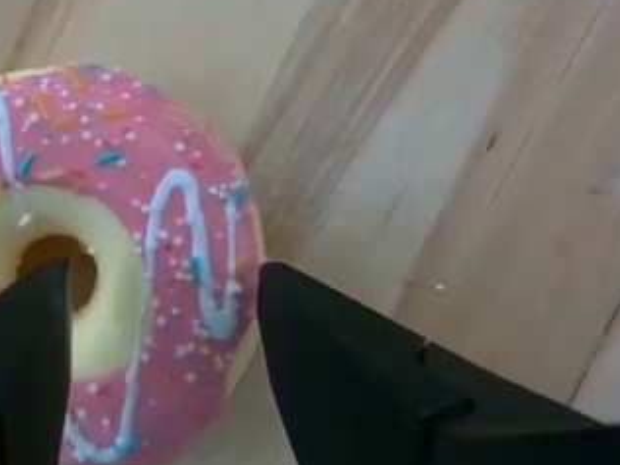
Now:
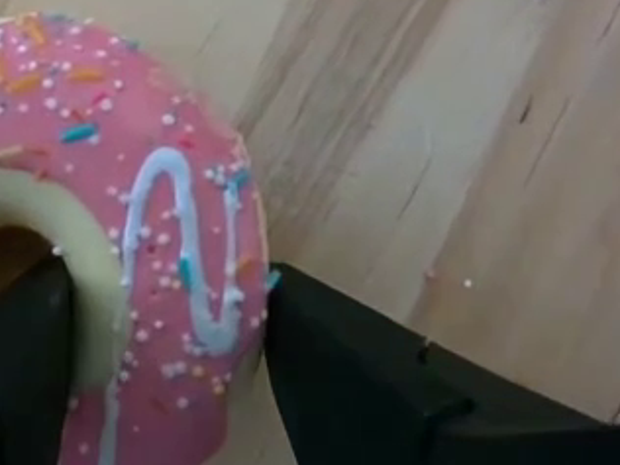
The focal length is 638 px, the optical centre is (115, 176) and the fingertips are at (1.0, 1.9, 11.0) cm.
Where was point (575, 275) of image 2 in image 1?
[535, 282]
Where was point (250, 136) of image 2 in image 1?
[253, 160]
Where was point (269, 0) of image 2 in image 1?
[272, 46]
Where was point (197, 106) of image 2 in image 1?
[204, 137]
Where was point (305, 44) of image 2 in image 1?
[302, 82]
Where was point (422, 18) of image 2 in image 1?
[404, 60]
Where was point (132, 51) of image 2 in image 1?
[151, 93]
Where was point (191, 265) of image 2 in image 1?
[200, 263]
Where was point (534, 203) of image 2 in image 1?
[499, 220]
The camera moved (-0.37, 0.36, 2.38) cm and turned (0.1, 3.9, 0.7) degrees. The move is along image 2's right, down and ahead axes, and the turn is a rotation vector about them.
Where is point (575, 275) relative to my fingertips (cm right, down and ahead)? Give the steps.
Same point in image 1: (535, 282)
Lens distortion: small
With the camera's turn undone = (535, 282) rotated by (-0.1, -3.9, -0.7) degrees = (477, 274)
Shift in x = 477 - 575 = -98 px
Pixels from centre = 477 - 115 = 362 px
Depth = (focal length * move right - pixels from centre * move ahead) / shift = (638 * (-0.37) - 362 * 2.38) / (-98) = (-236.06 - 861.56) / (-98) = -1097.62 / (-98) = 11.2 cm
Right of the camera = (x - centre x) * depth / focal length = (575 - 115) * 11.2 / 638 = 8.1 cm
Down from the camera = (y - centre y) * depth / focal length = (275 - 176) * 11.2 / 638 = 1.7 cm
Offset = (right, down, depth) - fingertips = (8.1, 1.7, 11.2) - (1.0, 1.9, 11.0) = (7.1, -0.2, 0.2) cm
Between the fingers? no
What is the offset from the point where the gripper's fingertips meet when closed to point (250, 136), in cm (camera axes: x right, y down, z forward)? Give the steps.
Same point in image 1: (253, 160)
Lens distortion: small
With the camera's turn undone = (253, 160) rotated by (-0.1, -3.9, -0.7) degrees = (208, 160)
Shift in x = 208 - 250 = -42 px
Pixels from centre = 208 - 115 = 93 px
Depth = (focal length * move right - pixels from centre * move ahead) / shift = (638 * (-0.37) - 93 * 2.38) / (-42) = (-236.06 - 221.34) / (-42) = -457.4 / (-42) = 10.9 cm
Right of the camera = (x - centre x) * depth / focal length = (250 - 115) * 10.9 / 638 = 2.3 cm
Down from the camera = (y - centre y) * depth / focal length = (136 - 176) * 10.9 / 638 = -0.7 cm
Offset = (right, down, depth) - fingertips = (2.3, -0.7, 10.9) - (1.0, 1.9, 11.0) = (1.3, -2.6, -0.1) cm
Between the fingers? no
